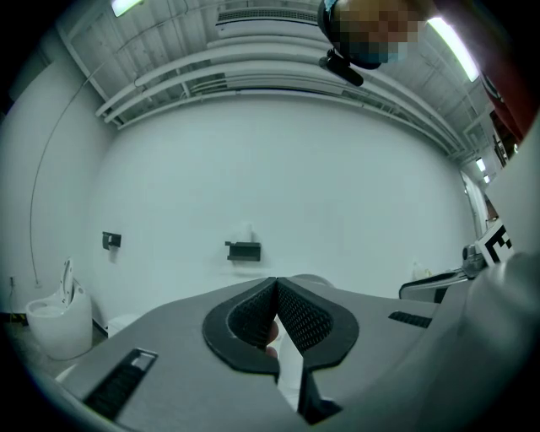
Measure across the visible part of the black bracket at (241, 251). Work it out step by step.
Actual size ≈ 17.0 cm
Edge pixels: (228, 251), (260, 252)
Size in the image = √((260 − 228)² + (252 − 251)²) = 32 px
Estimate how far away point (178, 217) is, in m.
0.701
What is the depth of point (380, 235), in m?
0.704
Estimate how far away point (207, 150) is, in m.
0.836
